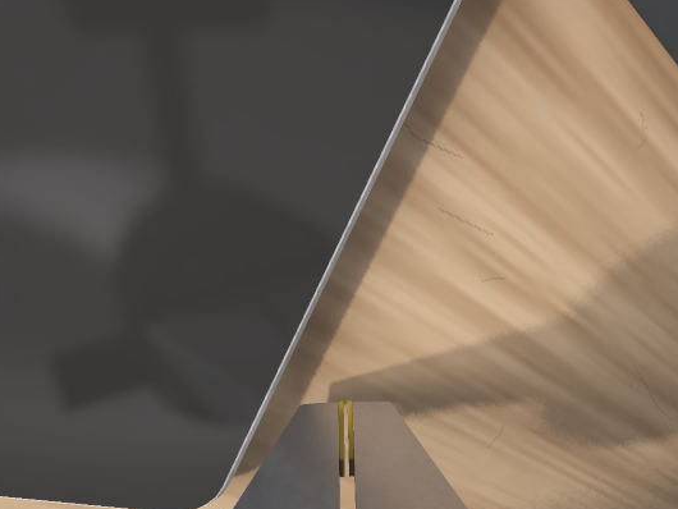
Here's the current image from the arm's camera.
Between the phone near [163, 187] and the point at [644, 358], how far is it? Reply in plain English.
Estimated: 5.3 inches.
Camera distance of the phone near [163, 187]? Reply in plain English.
Somewhere near 3.6 inches.
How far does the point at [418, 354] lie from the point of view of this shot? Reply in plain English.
Maybe 5.2 inches.
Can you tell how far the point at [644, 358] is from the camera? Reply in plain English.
The depth is 6.0 inches.
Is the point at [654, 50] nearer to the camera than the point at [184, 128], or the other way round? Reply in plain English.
The point at [184, 128] is closer to the camera.
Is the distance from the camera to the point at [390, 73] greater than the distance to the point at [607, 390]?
No
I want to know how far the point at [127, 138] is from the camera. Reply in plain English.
It's 3.5 inches away.
